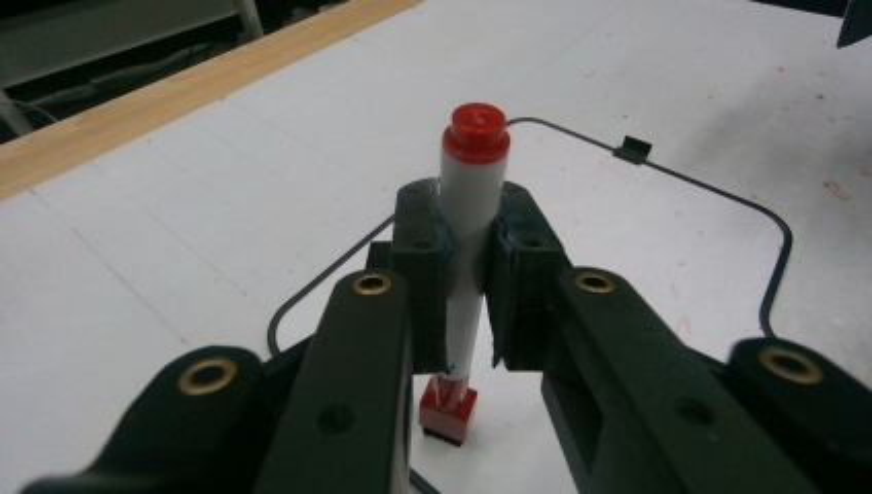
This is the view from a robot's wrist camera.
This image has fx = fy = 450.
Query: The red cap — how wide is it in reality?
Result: Roughly 1.2 cm
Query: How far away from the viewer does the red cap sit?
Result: Roughly 8.0 cm
